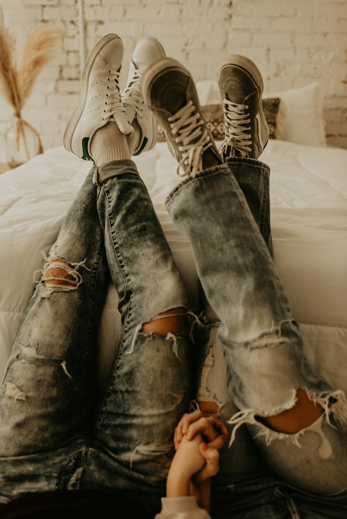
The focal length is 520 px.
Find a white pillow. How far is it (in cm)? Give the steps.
Location: (296, 111)
Edges: (196, 85), (323, 122)
Apparent span = √((323 - 196)² + (122 - 85)²) = 132 px
Real span ≈ 58.5 cm
Distance from the camera = focal length × real span / apparent span = 520 × 58.5 / 132 = 230.5 cm
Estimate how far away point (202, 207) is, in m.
0.831
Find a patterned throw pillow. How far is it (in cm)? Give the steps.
Location: (218, 119)
Edges: (158, 131), (278, 111)
Apparent span = √((278 - 158)² + (131 - 111)²) = 122 px
Real span ≈ 48.4 cm
Distance from the camera = focal length × real span / apparent span = 520 × 48.4 / 122 = 206.3 cm
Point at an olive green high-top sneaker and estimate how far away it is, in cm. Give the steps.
Location: (179, 115)
Edges: (157, 62), (202, 168)
Apparent span = √((202 - 157)² + (168 - 62)²) = 115 px
Real span ≈ 19.6 cm
Distance from the camera = focal length × real span / apparent span = 520 × 19.6 / 115 = 88.6 cm
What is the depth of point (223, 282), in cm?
81.5
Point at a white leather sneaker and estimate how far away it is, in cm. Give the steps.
Location: (98, 97)
Edges: (81, 158), (116, 34)
Apparent span = √((116 - 81)² + (158 - 34)²) = 129 px
Real span ≈ 29.6 cm
Distance from the camera = focal length × real span / apparent span = 520 × 29.6 / 129 = 119.3 cm
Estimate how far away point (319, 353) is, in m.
0.932
